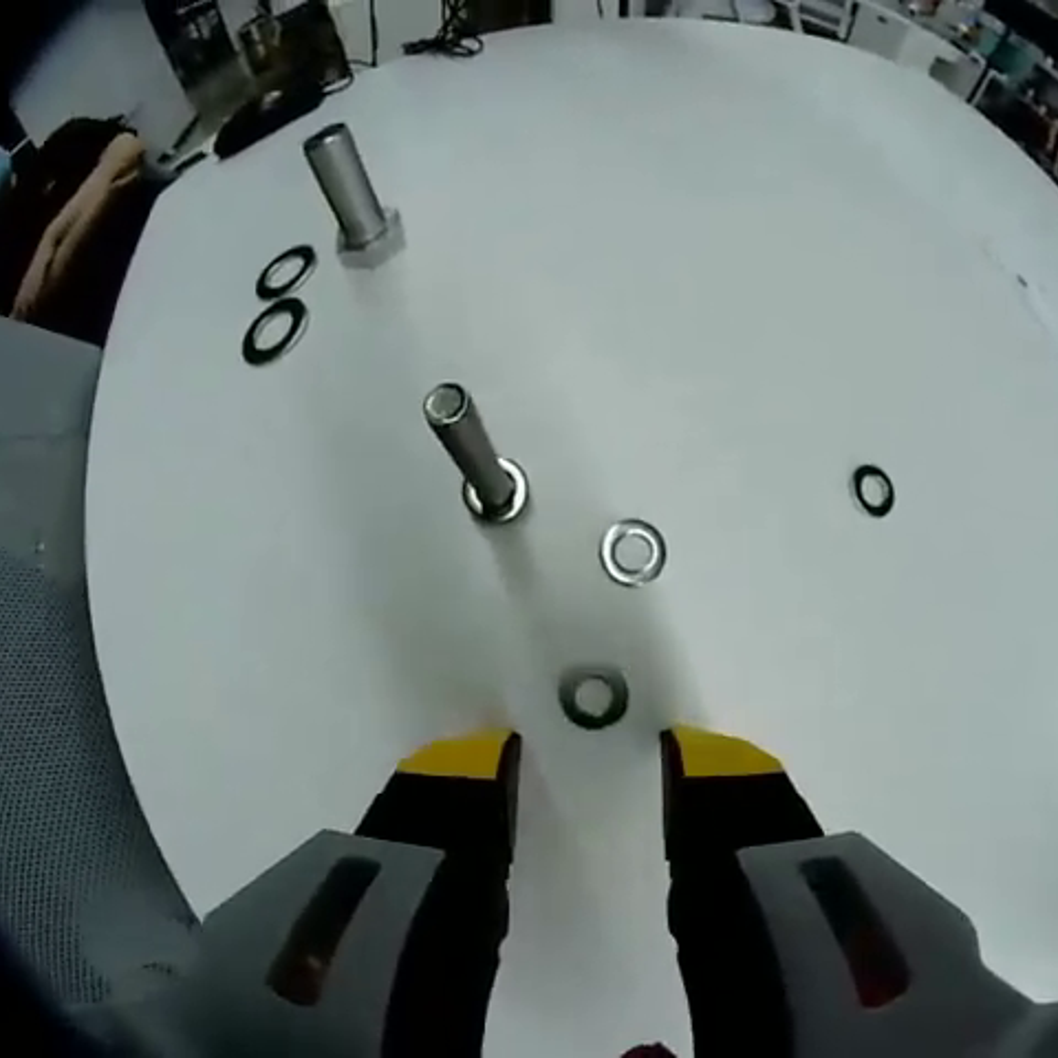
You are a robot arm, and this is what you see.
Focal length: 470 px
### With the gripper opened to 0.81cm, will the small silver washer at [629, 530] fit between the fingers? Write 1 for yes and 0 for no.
0

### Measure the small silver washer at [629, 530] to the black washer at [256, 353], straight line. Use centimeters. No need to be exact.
17cm

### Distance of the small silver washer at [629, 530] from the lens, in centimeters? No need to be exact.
14cm

